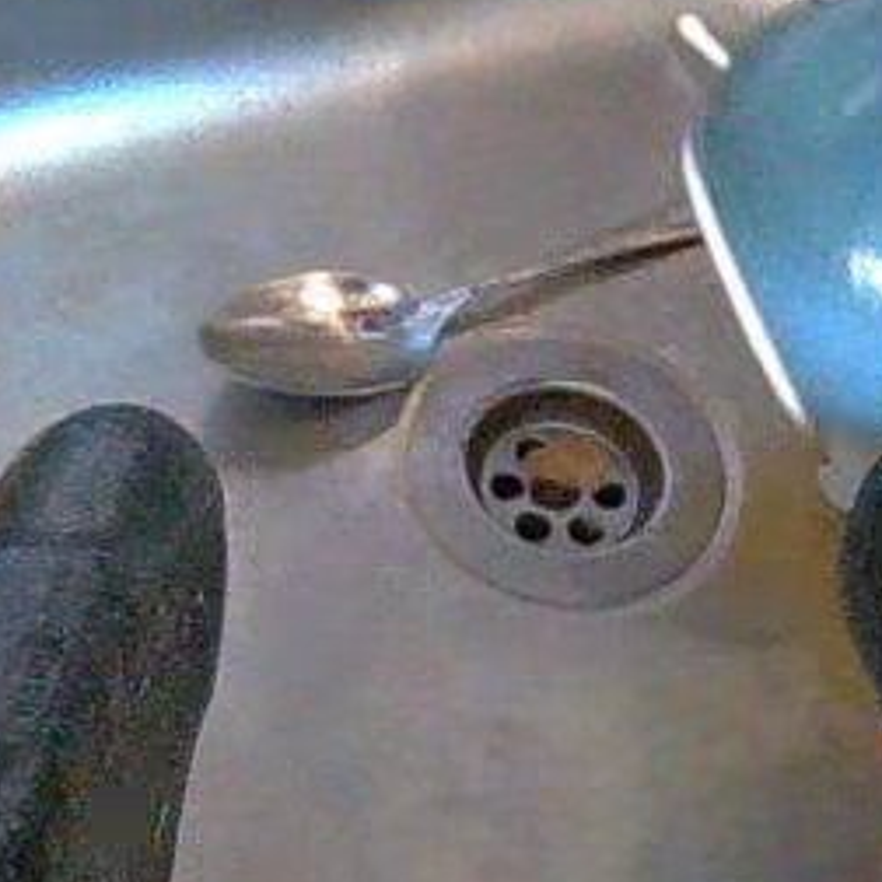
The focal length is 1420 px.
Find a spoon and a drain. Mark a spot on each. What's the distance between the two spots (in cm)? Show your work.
Spoon: pixel (330, 334), depth ≈ 35.9 cm
Drain: pixel (561, 463), depth ≈ 36.9 cm
Difference in the image plane ≈ 6.8 cm
Depth difference = 36.9 - 35.9 = 1.0 cm
Straight-line distance = sqrt(difference in the image plane^2 + depth difference^2) = sqrt(6.8^2 + 1.0^2) = 6.9 cm
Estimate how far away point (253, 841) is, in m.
0.299
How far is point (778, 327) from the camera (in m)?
0.220
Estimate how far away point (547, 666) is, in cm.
33.0
